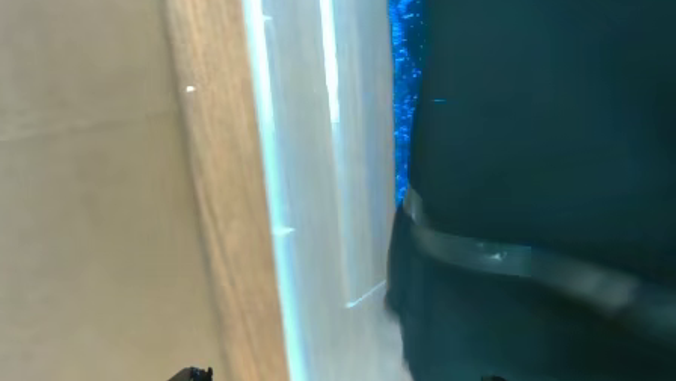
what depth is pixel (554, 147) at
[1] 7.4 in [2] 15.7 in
1
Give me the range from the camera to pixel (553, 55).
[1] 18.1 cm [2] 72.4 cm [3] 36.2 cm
1
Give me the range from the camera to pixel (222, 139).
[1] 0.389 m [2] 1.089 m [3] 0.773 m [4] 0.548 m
1
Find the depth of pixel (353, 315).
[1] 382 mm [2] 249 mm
2
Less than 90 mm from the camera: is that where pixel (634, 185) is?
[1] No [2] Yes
1
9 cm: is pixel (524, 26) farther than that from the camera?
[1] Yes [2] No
1
